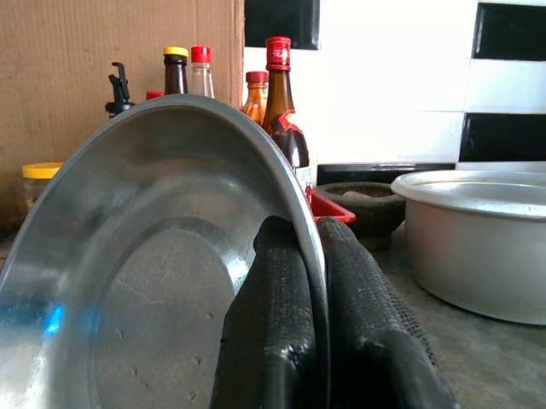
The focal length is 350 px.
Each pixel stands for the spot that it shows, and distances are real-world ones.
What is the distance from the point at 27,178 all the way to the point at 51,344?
14.75 inches

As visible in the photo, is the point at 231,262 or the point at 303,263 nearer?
the point at 303,263

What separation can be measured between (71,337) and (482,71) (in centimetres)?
75.9

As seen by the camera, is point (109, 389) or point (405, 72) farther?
point (405, 72)

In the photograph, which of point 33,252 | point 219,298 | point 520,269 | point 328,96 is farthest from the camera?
point 328,96

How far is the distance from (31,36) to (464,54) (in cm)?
71.3

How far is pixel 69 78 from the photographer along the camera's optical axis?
0.509m

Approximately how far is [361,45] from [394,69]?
0.076m

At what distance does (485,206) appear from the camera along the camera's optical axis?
0.949ft

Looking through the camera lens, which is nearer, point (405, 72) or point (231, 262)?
point (231, 262)

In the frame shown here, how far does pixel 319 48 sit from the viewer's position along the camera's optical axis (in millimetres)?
594

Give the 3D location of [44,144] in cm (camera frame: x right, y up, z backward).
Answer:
(-34.3, 8.4, -52.4)

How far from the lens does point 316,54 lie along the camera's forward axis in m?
0.594

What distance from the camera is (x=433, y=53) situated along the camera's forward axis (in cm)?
62.8

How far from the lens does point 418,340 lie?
0.190ft

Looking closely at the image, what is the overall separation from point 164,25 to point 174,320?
0.503 m

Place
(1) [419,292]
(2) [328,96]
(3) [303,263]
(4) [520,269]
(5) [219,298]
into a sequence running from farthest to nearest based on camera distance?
(2) [328,96] → (1) [419,292] → (4) [520,269] → (5) [219,298] → (3) [303,263]

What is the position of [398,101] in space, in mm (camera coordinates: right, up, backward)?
(236, 182, -640)

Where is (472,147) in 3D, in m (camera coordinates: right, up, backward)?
(0.399, 0.103, -0.685)

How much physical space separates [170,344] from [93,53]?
51.2cm

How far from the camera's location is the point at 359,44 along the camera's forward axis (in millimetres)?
604

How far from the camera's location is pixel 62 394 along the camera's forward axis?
15.4cm

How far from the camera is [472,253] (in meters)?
0.316
